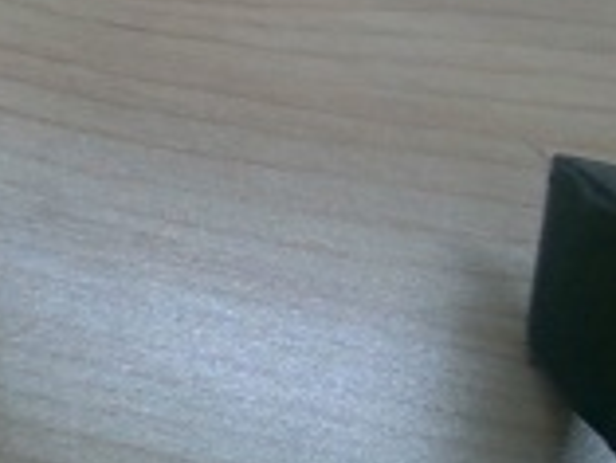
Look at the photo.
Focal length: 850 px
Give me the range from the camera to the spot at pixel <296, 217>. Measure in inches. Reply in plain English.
Its depth is about 4.6 in.
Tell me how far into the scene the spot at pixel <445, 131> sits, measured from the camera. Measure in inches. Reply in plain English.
About 4.9 in.
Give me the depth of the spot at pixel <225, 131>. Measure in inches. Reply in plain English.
About 4.7 in from the camera.
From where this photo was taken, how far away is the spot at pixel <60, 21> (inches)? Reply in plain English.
Around 4.9 in.
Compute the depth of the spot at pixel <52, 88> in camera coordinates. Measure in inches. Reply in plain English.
The camera is 4.7 in from the spot at pixel <52, 88>.
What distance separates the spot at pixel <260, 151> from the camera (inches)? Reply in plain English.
The depth is 4.7 in.
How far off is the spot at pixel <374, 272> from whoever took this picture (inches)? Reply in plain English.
Its depth is about 4.5 in.
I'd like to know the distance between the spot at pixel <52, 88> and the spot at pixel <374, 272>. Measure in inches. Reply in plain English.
2.0 in
